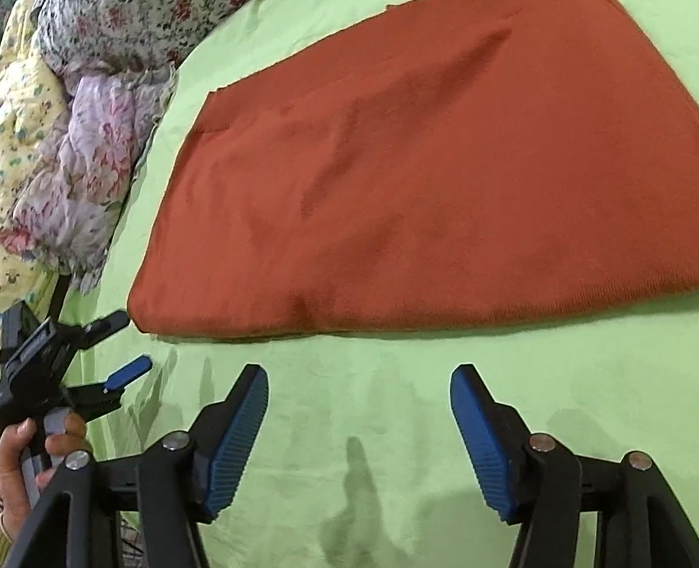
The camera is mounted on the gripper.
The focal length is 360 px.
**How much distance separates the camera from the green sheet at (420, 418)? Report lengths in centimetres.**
17.2 cm from the camera.

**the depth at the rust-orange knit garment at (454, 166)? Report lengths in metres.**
Estimated at 0.194 m.

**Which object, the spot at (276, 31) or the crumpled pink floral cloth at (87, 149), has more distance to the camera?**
The crumpled pink floral cloth at (87, 149) is further.

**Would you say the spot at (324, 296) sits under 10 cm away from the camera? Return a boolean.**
false

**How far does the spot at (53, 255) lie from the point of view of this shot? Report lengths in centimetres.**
Depth: 50.7 cm.

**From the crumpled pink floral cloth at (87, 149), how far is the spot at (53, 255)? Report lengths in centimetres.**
I get 21.2 cm.

